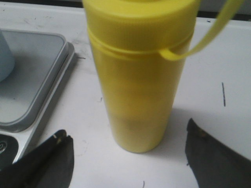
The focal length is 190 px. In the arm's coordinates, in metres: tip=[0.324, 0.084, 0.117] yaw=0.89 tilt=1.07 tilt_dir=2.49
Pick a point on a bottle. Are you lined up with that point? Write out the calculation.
Bottle: pixel (139, 74)
Going straight down, the gripper lands at: (135, 186)
Error right in the picture ≈ 0.009 m
Error up in the picture ≈ 0.024 m
Picture right, in the arm's axes = (cos(yaw), sin(yaw)) = (cos(0.89), sin(0.89)) = (0.629, 0.777)
Picture up, in the arm's axes = (-sin(yaw), cos(yaw)) = (-0.777, 0.629)
Move = error right · picture right + error up · picture up = 0.009 · (0.629, 0.777) + 0.024 · (-0.777, 0.629) = (-0.013, 0.022) m
Goal = tip + move = (0.324, 0.084) + (-0.013, 0.022) = (0.311, 0.106) m
Distance to move = √((-0.013)² + 0.022²) = 0.026 m
Lined up (within 0.02 m)? 0.026 ≥ 0.02, so no
